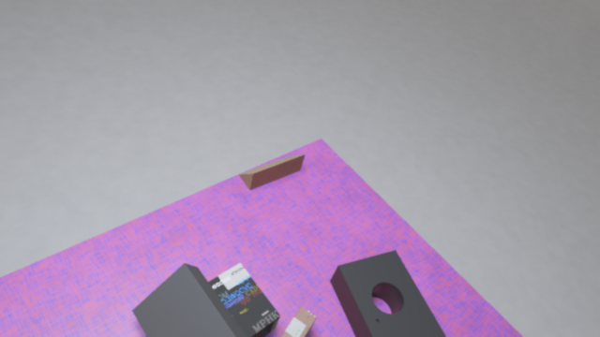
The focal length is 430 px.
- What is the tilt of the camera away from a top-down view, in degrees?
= 44
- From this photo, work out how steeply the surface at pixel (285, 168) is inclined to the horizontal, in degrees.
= 89
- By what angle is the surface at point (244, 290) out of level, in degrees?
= 0
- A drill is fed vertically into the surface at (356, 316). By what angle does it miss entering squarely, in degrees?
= 89
